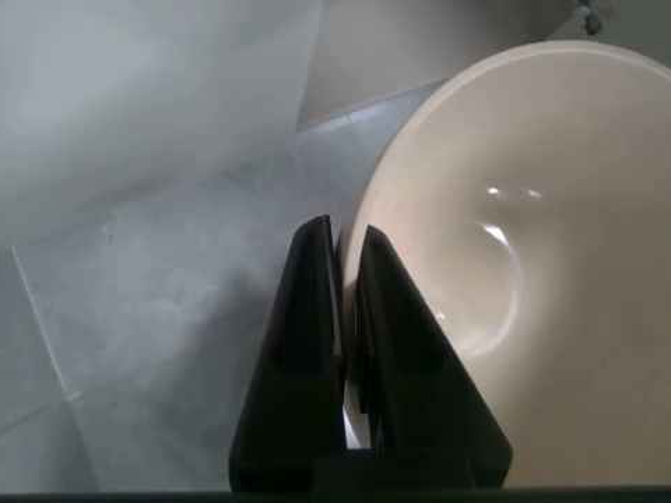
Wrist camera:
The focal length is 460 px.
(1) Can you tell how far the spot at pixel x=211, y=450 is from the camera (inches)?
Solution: 26.3 inches
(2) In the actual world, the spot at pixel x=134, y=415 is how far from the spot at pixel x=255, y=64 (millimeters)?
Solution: 542 millimeters
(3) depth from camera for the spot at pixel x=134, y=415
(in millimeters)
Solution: 642 millimeters
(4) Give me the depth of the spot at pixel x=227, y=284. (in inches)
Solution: 26.5 inches
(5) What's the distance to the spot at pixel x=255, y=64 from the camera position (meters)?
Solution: 0.329 meters
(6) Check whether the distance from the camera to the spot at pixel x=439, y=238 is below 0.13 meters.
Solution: Nope
